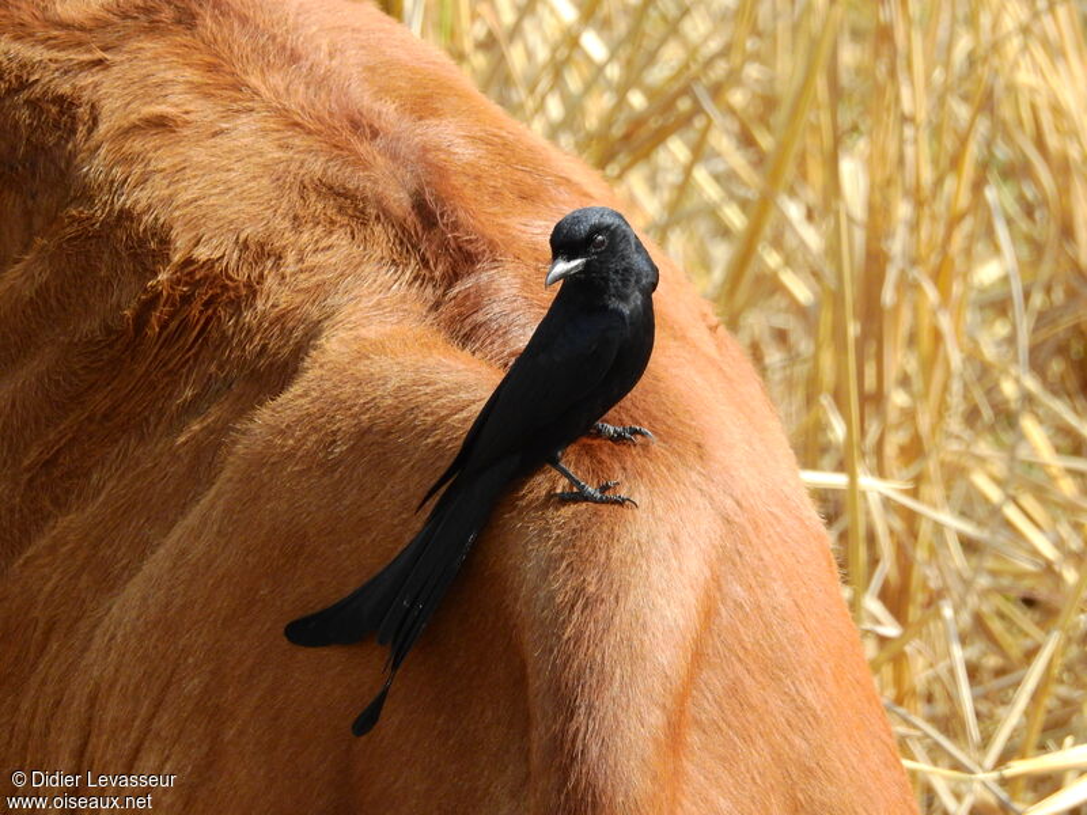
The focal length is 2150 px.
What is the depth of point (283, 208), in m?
1.185
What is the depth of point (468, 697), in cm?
95.9
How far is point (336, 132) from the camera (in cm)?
121.6
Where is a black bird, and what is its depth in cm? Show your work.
Position in the image: (517, 431)
Opposite edges: (353, 728), (643, 247)
Apparent size = sqrt((643 - 353)^2 + (728 - 247)^2) = 562 px
Physical size: about 25.0 cm
Depth = focal length * physical size / apparent size = 2150 * 25.0 / 562 = 95.6 cm
